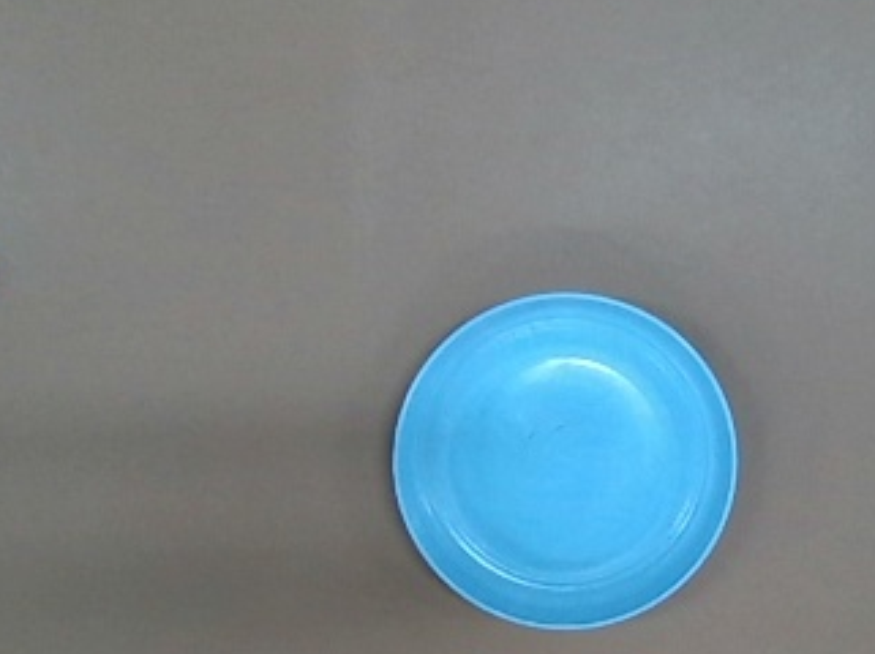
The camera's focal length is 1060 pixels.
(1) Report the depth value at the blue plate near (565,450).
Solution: 62.8 cm or so.
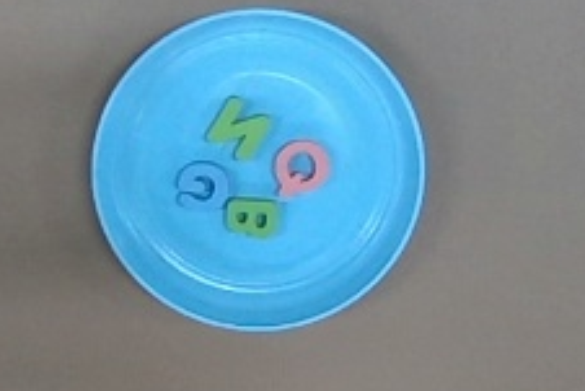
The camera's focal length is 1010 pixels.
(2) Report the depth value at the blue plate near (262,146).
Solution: 61.3 cm or so.
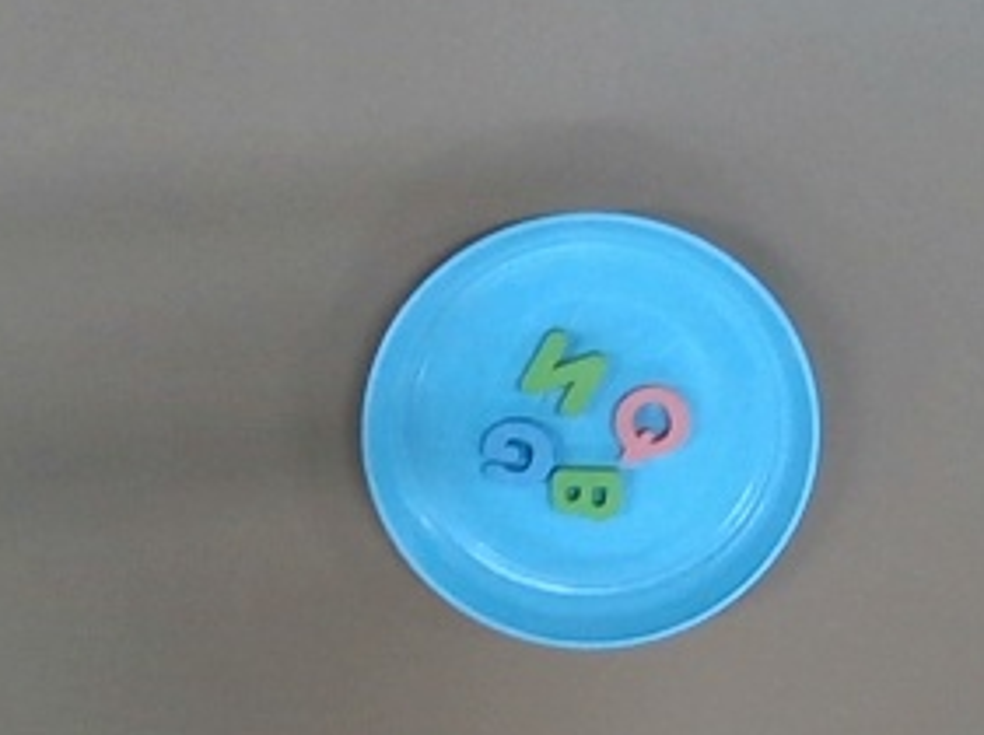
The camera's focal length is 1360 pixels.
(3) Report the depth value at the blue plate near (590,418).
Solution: 60.7 cm or so.
